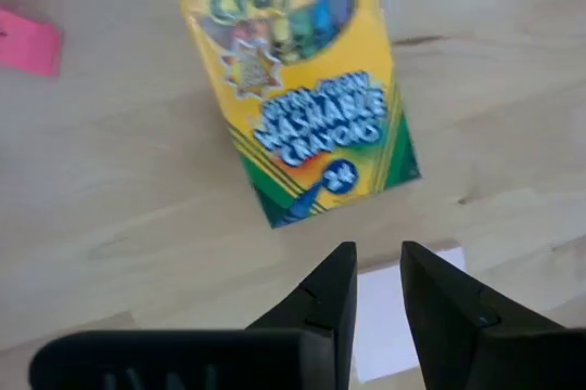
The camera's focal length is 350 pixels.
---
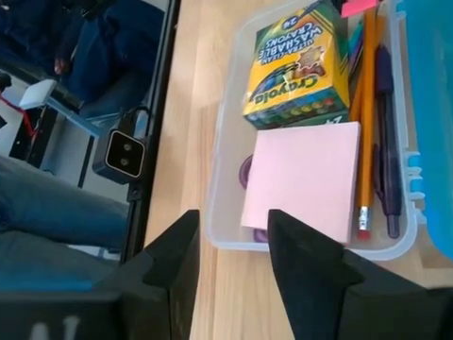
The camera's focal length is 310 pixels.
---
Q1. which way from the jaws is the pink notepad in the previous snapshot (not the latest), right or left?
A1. left

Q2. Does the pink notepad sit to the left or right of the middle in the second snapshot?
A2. right

